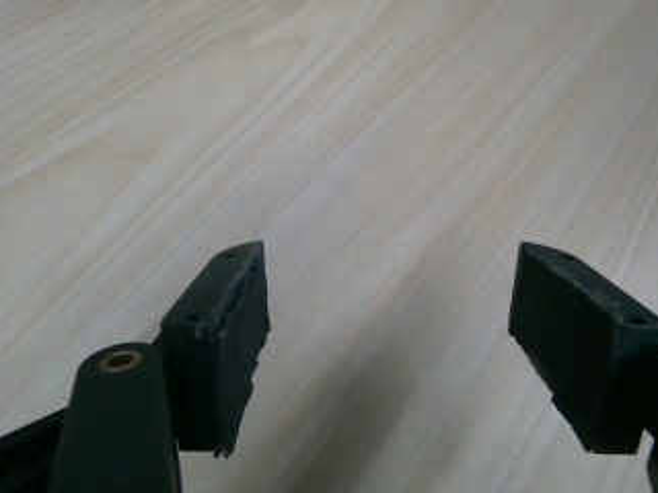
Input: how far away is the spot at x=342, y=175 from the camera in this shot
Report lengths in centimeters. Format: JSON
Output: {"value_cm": 16.3}
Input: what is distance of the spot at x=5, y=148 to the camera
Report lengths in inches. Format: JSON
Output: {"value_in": 6.3}
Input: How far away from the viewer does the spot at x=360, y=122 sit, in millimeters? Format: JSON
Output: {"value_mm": 173}
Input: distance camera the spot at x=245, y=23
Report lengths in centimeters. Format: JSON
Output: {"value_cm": 19.1}
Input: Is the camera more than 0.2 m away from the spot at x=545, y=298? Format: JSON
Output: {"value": false}
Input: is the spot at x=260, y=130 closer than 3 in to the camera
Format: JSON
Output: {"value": false}
